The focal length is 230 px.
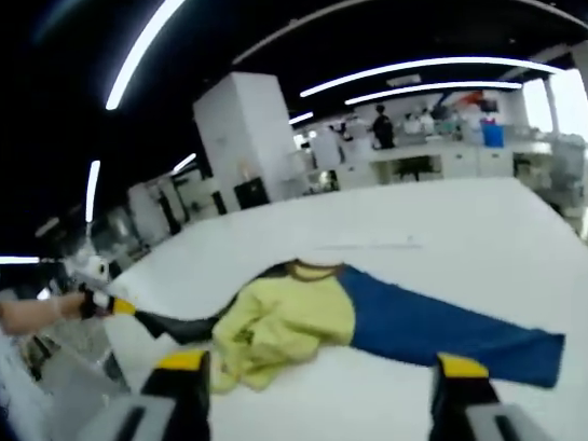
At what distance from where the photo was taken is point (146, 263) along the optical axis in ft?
4.183

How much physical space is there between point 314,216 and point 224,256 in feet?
1.284

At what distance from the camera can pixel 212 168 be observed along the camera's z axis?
3.403m

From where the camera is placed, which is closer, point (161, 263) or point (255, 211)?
point (161, 263)

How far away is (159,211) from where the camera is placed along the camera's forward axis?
17.666 feet

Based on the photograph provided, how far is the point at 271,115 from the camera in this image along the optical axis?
316.8 cm

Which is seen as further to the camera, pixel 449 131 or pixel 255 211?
pixel 449 131

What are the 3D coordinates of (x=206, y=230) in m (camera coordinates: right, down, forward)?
(-0.602, 0.053, 1.478)

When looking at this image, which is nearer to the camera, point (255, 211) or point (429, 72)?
point (255, 211)

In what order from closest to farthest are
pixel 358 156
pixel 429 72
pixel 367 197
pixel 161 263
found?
pixel 367 197
pixel 161 263
pixel 358 156
pixel 429 72

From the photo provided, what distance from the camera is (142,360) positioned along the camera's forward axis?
364 mm

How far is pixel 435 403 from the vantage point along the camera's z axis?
0.054m

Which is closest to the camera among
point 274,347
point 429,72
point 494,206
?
point 274,347

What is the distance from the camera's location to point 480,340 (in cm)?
18.3

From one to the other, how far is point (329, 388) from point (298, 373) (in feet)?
0.180

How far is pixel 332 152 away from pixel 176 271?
7.034 feet

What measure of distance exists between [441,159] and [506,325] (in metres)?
2.179

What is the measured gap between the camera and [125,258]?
414.2cm

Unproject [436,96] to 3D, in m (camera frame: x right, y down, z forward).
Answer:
(3.754, -3.643, 4.691)

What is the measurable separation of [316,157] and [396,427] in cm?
267.1

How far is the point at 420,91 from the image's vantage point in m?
4.835

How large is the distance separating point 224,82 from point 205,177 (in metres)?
1.571

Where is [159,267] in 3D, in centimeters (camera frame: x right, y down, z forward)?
(-72.7, 22.5, 103.8)
